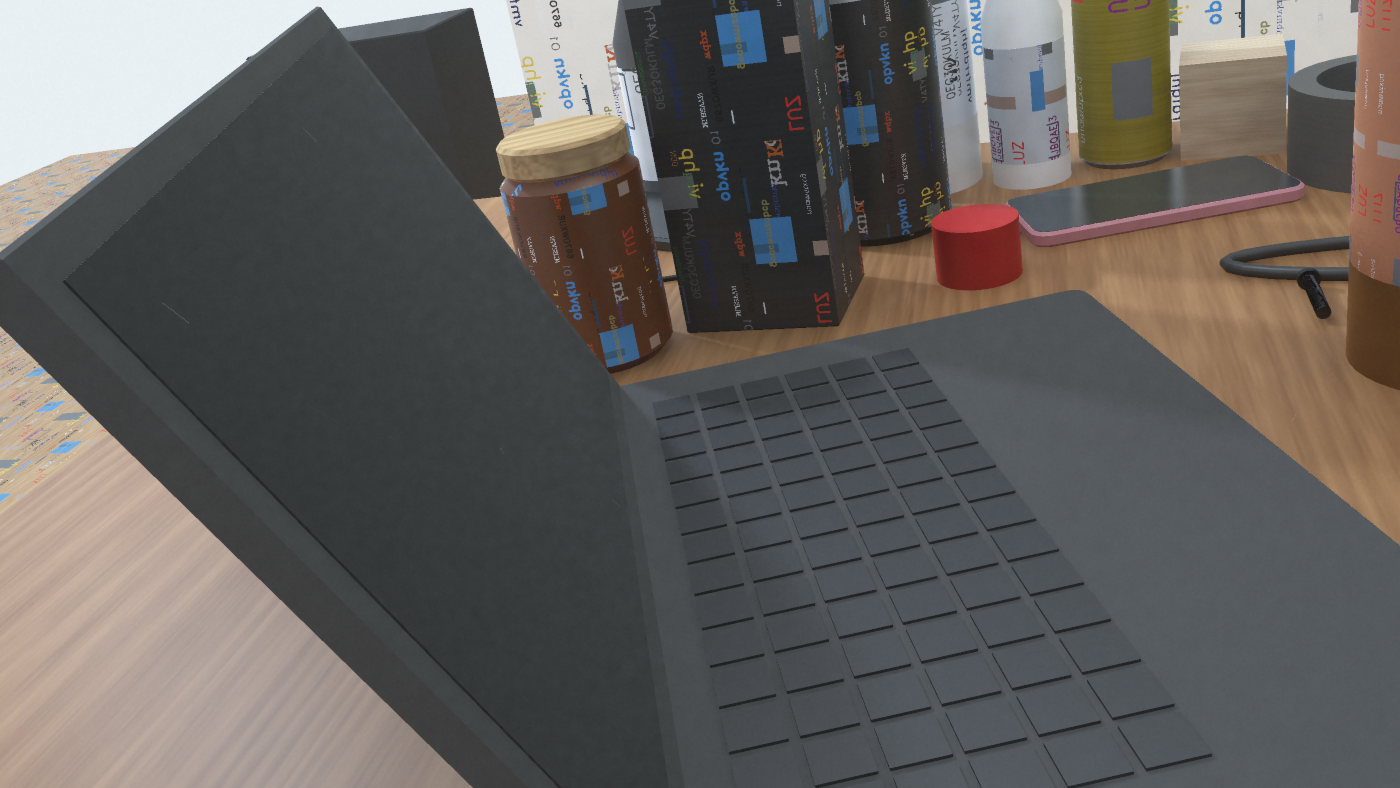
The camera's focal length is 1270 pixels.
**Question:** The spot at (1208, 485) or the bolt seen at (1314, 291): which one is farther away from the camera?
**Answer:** the bolt seen at (1314, 291)

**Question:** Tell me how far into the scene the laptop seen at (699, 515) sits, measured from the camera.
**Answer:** 44.2 cm

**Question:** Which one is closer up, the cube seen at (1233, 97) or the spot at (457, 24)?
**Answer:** the cube seen at (1233, 97)

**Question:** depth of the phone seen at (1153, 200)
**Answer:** 66.4 cm

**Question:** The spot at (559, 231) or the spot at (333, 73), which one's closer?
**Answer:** the spot at (333, 73)

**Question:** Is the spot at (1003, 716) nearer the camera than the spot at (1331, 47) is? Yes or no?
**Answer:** yes

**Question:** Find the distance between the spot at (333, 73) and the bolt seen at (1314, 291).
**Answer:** 40.0 cm

